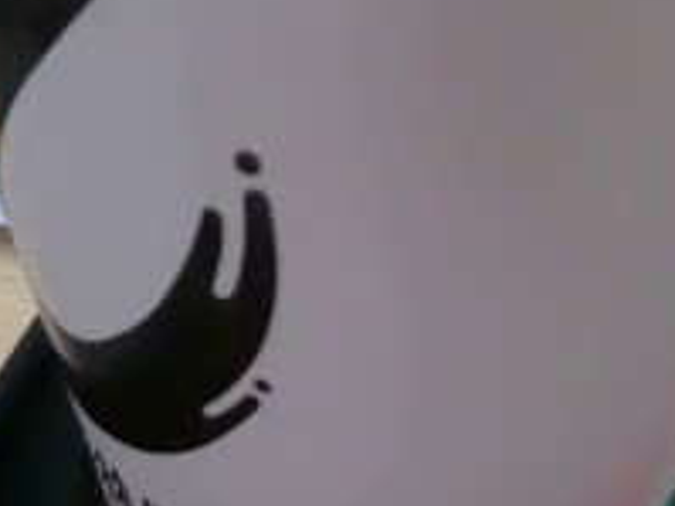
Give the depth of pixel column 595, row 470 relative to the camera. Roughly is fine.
0.07 m
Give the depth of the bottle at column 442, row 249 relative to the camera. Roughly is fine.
0.06 m
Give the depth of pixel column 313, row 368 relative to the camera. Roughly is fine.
0.07 m
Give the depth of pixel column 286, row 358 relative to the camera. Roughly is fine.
0.07 m
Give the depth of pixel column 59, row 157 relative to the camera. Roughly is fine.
0.07 m
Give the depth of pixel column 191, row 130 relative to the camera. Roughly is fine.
0.06 m
